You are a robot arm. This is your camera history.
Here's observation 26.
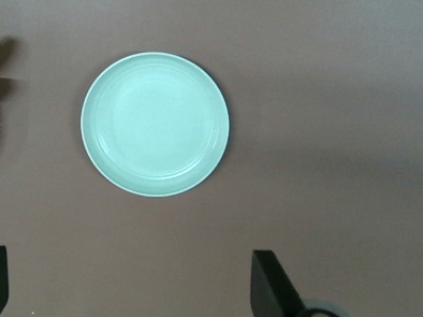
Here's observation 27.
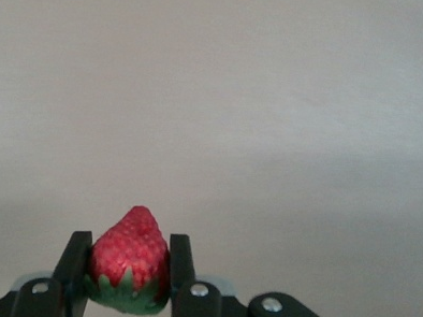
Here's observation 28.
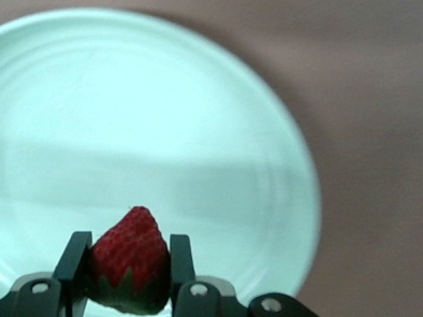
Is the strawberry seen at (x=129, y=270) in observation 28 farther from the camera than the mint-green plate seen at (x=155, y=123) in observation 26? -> No.
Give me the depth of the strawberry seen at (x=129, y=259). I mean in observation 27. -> 0.133 m.
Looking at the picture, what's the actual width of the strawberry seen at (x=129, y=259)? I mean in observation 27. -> 0.027 m.
